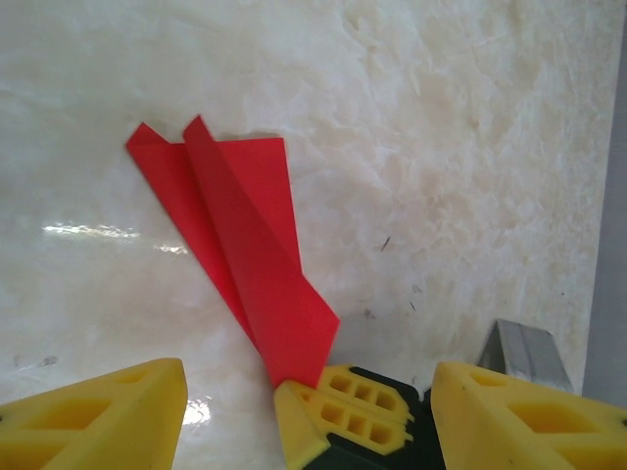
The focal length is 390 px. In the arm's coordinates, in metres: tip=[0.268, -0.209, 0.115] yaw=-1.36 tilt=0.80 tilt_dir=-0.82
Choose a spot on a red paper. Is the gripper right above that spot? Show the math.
Red paper: at (222, 191)
Spot straight below the gripper: (156, 302)
Error right in the picture ≈ 0.028 m
Error up in the picture ≈ 0.049 m
Picture right, in the arm's axes = (cos(yaw), sin(yaw)) = (cos(-1.36), sin(-1.36)) = (0.209, -0.978)
Picture up, in the arm's axes = (-sin(yaw), cos(yaw)) = (0.978, 0.209)
Move = error right * picture right + error up * picture up = 0.028 * (0.209, -0.978) + 0.049 * (0.978, 0.209) = (0.054, -0.017) m
Target = tip + move = (0.268, -0.209) + (0.054, -0.017) = (0.322, -0.226) m
Length of the move = sqrt(0.054^2 + (-0.017)^2) = 0.057 m
Lined up (within 0.02 m)? 0.057 >= 0.02, so no
